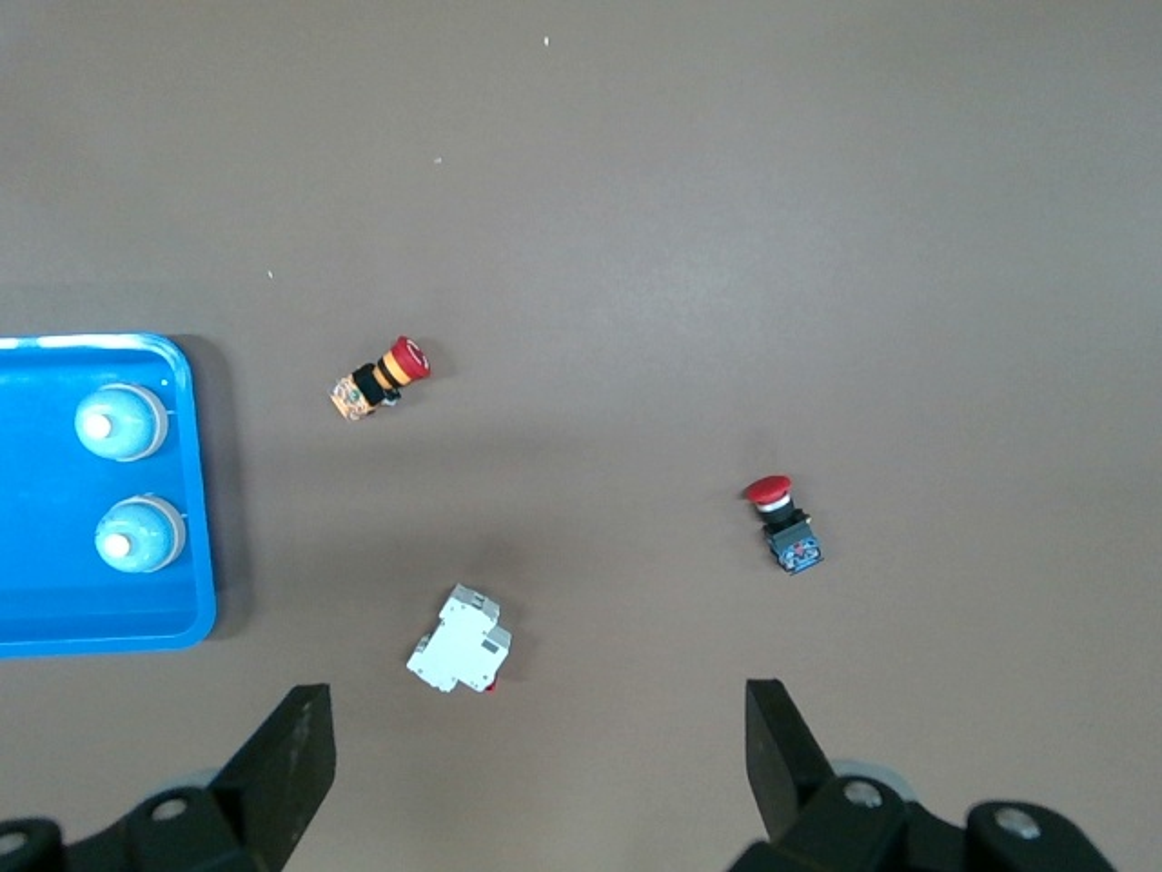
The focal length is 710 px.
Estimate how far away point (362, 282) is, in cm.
57.6
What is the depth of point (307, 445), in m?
0.593
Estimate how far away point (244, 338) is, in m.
0.581
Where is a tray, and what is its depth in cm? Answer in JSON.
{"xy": [66, 604], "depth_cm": 60.7}
